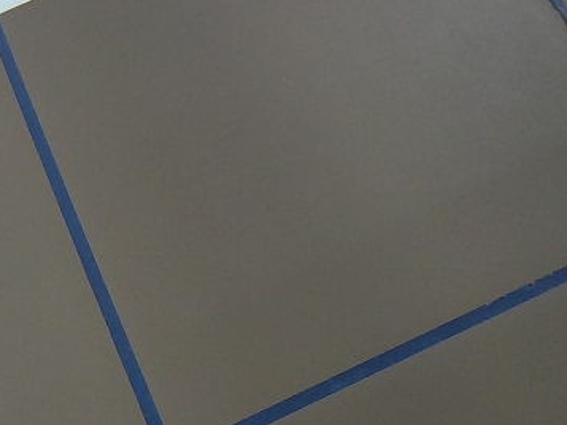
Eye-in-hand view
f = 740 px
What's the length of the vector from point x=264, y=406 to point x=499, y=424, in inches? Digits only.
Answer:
5.9
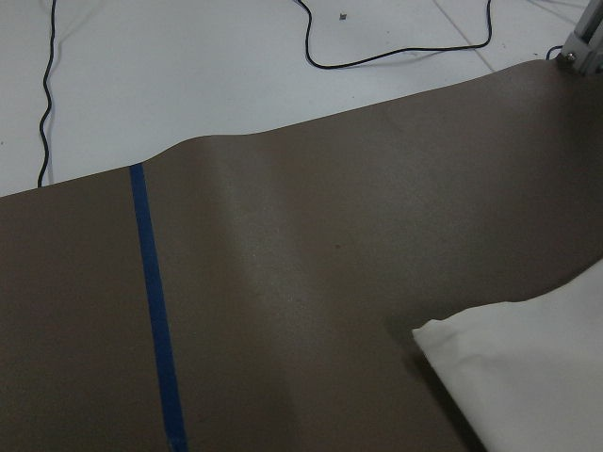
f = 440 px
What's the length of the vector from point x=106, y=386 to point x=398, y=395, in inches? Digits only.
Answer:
6.4
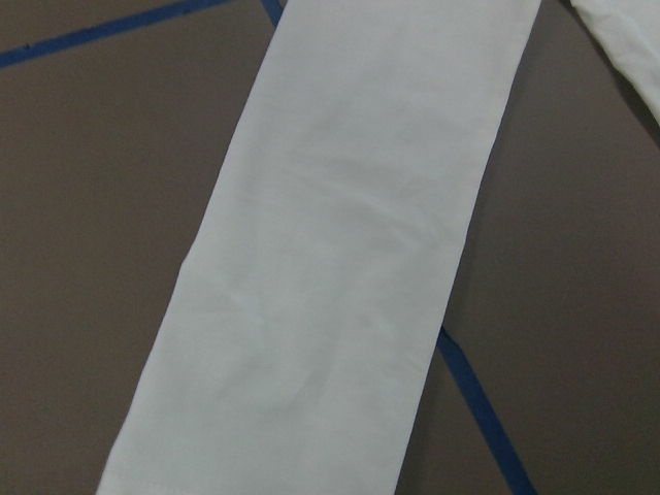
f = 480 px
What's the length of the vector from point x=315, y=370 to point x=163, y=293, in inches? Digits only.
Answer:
3.1
